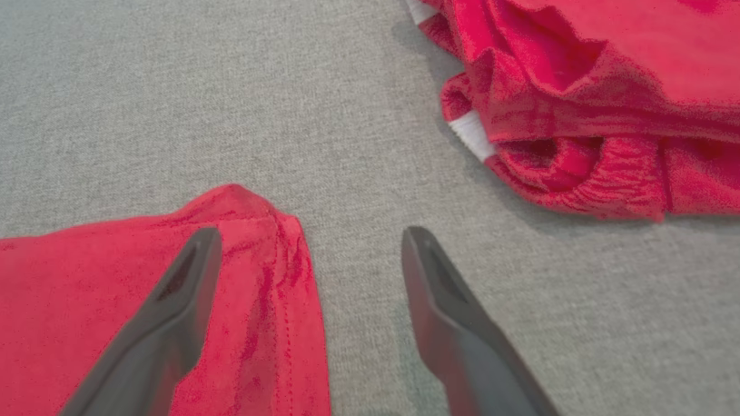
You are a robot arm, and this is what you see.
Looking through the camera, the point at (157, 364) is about 0.069 metres away.
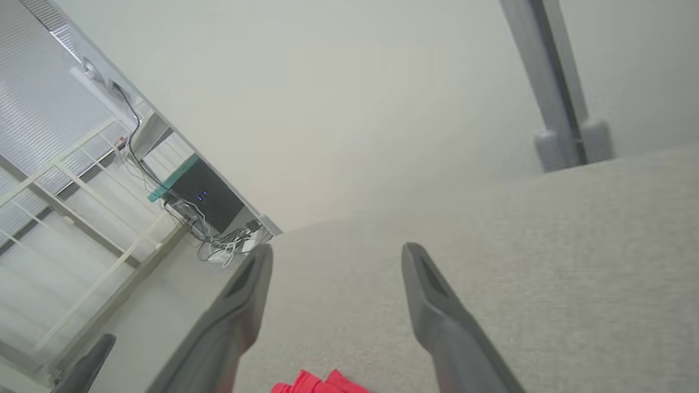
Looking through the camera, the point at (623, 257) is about 0.230 metres away.
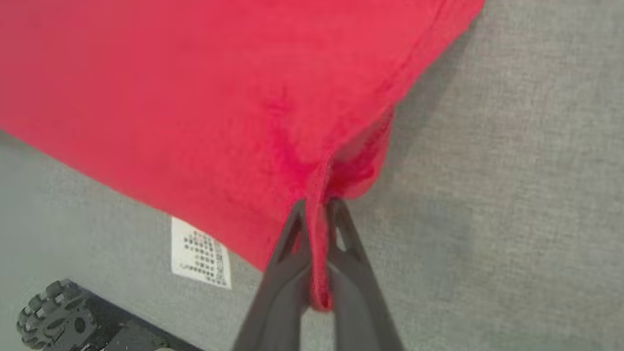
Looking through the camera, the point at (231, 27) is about 0.207 metres away.
